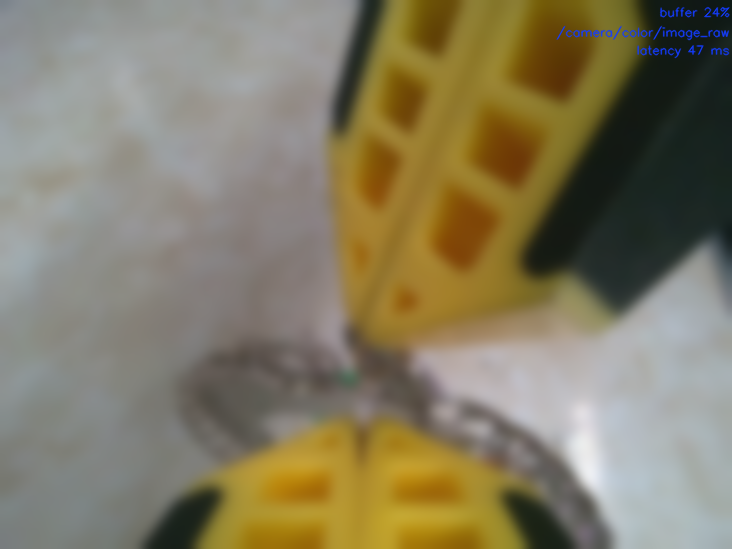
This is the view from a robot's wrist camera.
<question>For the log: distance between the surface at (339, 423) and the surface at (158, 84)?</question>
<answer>437 millimeters</answer>
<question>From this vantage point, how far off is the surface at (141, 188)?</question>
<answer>341 millimeters</answer>
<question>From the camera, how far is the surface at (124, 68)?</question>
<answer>438 millimeters</answer>
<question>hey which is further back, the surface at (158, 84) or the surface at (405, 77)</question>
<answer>the surface at (158, 84)</answer>
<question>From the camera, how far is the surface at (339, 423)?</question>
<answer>86 millimeters</answer>
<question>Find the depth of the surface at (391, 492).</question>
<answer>64 millimeters</answer>
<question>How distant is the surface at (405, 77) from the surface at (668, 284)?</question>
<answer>292 millimeters</answer>
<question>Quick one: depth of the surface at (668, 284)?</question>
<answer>285 millimeters</answer>
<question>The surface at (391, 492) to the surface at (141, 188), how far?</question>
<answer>340 millimeters</answer>
